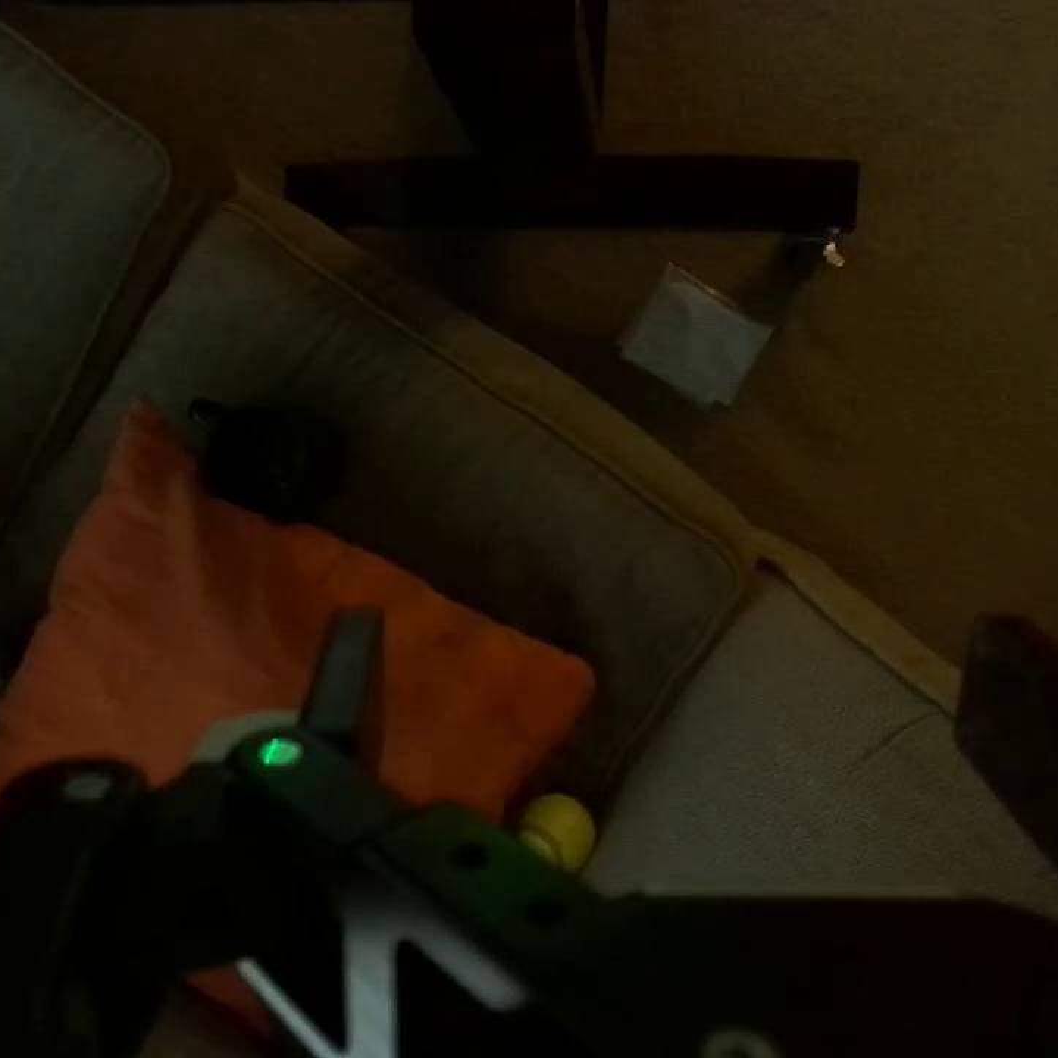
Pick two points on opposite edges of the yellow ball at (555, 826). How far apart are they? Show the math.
Real size ≈ 6.0 cm
Edges: (527, 807), (591, 850)
Size in the image = √((591 - 527)² + (850 - 807)²) = 77 px
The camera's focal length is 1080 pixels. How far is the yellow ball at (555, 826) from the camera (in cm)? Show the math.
Depth = focal length × real size / size in the image = 1080 × 6.0 / 77 = 84.2 cm
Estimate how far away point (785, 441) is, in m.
1.270
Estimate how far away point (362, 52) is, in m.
1.316
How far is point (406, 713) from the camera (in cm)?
76.7
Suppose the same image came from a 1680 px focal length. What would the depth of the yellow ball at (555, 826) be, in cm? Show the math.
Depth = focal length × real size / size in the image = 1680 × 6.0 / 77 = 130.9 cm
